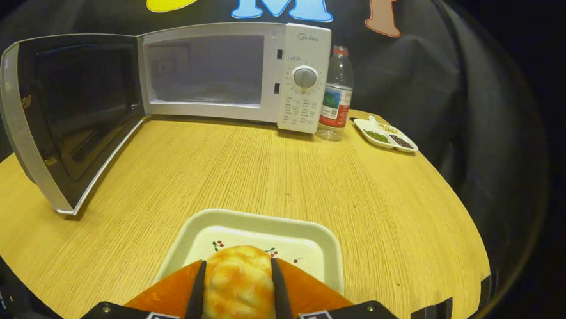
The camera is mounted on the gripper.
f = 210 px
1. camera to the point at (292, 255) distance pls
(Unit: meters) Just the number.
0.186
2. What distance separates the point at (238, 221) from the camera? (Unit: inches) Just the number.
7.9
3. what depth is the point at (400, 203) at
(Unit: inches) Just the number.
11.2
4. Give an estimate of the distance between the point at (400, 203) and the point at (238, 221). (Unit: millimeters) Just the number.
245
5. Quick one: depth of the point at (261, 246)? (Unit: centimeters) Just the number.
19.0
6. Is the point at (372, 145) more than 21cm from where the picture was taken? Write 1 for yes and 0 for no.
1
